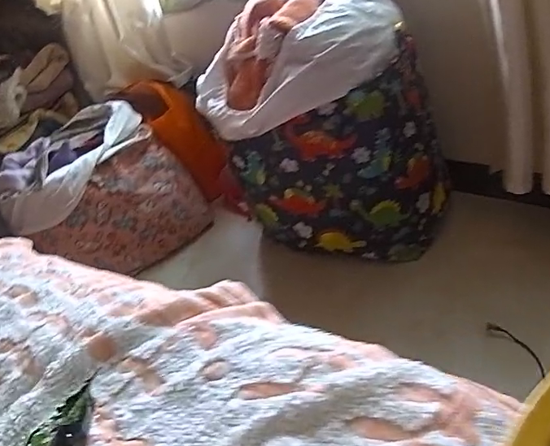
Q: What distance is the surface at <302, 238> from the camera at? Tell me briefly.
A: About 1.23m from the camera.
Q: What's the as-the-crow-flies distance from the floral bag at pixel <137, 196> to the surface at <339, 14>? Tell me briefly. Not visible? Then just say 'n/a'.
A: Estimated: 0.73m.
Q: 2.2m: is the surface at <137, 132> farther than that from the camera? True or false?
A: False.
